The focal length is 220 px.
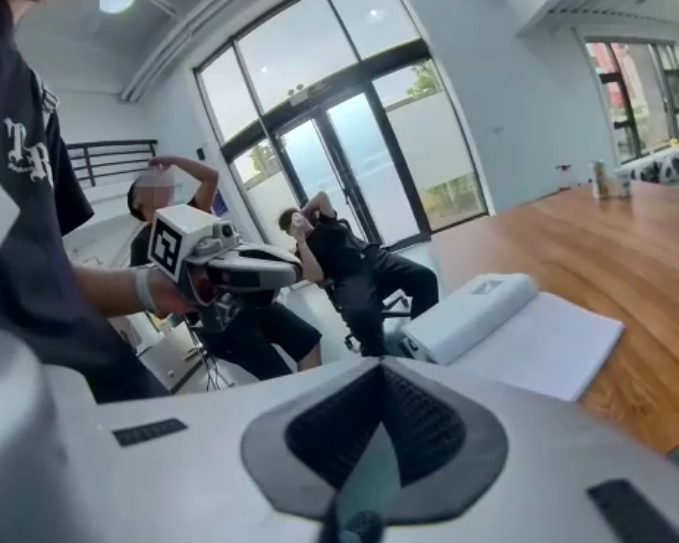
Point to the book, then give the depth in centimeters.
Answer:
(524, 325), 30.3 centimeters

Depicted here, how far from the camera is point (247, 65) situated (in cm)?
269.2

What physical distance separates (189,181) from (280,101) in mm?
2053

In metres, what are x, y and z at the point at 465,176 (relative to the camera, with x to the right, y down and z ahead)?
(1.754, -1.336, 2.617)

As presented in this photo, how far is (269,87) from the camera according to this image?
277.0 centimetres

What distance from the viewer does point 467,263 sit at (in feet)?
1.984

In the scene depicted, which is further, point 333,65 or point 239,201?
point 239,201

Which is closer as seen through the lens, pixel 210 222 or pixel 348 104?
pixel 210 222

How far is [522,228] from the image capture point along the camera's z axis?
0.605 m

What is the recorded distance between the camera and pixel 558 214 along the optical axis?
0.545 metres

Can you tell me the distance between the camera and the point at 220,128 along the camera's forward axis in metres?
3.262

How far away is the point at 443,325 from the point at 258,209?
3829 mm

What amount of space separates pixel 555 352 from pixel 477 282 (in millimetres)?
271

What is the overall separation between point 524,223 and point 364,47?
11.034 ft

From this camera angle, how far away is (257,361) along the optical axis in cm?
99.5

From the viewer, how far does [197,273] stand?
0.248 metres

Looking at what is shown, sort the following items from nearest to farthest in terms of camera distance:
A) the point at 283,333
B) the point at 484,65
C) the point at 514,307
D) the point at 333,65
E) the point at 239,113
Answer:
1. the point at 514,307
2. the point at 283,333
3. the point at 484,65
4. the point at 333,65
5. the point at 239,113

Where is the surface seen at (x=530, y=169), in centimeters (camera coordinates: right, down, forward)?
(241.5, -129.7, 201.0)
